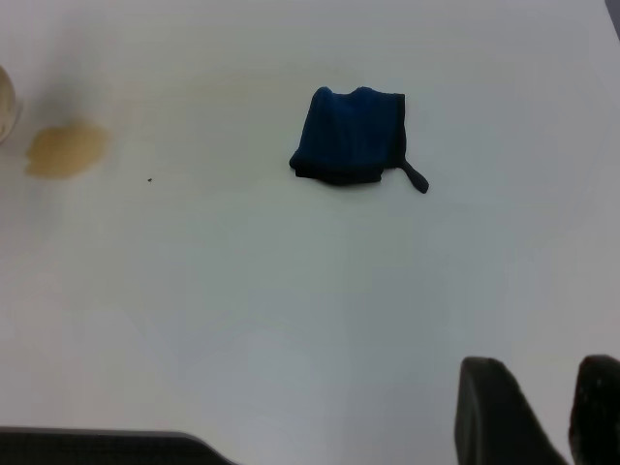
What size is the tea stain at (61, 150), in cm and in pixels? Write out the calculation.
Actual span ≈ 7.7 cm
Endpoints: (28, 150), (105, 150)
Apparent span = 105 - 28 = 77 px
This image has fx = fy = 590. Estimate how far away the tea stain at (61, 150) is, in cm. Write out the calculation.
Depth = focal length * actual span / apparent span = 590 * 7.7 / 77 = 59.0 cm
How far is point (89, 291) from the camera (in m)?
0.523
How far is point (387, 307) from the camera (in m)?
0.512
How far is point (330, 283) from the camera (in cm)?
52.5
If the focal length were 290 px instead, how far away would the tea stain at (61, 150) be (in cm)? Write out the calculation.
Depth = focal length * actual span / apparent span = 290 * 7.7 / 77 = 29.0 cm
